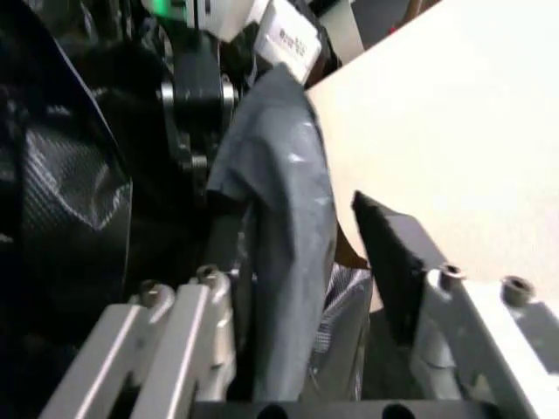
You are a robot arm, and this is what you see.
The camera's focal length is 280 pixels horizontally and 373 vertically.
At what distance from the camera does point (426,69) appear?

Approximately 0.559 meters.

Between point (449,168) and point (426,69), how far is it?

Roughly 0.181 meters in a straight line.

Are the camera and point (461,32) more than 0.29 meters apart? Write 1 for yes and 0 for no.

1

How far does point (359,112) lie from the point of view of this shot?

About 0.604 meters from the camera.

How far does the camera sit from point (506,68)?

About 0.479 meters from the camera.

